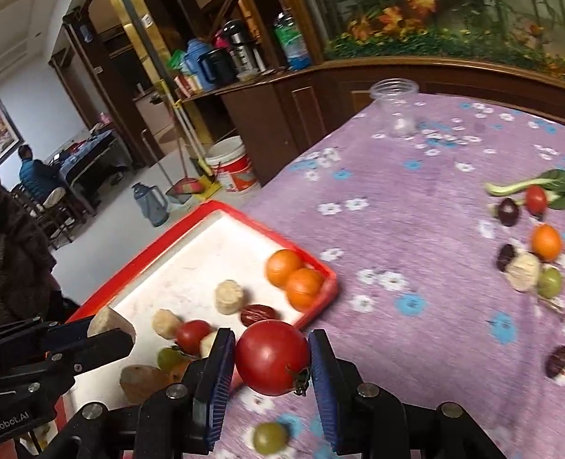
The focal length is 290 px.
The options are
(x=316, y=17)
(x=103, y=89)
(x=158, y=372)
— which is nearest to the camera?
(x=158, y=372)

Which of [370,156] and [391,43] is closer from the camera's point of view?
[370,156]

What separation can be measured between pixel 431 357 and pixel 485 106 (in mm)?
530

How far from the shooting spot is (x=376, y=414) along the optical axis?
0.207 ft

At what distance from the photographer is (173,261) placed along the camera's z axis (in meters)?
0.33

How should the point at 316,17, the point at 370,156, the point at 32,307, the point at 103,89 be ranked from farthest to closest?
the point at 103,89, the point at 316,17, the point at 32,307, the point at 370,156

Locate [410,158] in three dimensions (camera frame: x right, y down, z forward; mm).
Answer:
(182, -106, 374)

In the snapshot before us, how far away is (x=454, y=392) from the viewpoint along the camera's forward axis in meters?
0.15

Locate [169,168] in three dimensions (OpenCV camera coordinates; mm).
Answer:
(-1234, -697, 2958)

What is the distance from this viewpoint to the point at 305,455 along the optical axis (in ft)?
0.49

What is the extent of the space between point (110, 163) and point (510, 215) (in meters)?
4.39

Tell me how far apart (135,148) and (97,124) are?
1.28m

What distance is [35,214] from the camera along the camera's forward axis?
7.904 feet

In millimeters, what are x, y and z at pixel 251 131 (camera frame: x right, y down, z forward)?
(-178, -585, 1638)

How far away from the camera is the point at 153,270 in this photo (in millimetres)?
326

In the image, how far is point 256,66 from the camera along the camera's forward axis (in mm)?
1538

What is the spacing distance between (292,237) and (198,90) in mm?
1727

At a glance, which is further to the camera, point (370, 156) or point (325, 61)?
point (325, 61)

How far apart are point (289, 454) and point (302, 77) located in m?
1.46

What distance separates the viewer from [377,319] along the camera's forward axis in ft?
0.71

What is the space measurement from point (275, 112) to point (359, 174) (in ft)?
3.91

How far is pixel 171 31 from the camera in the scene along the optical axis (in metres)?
1.56
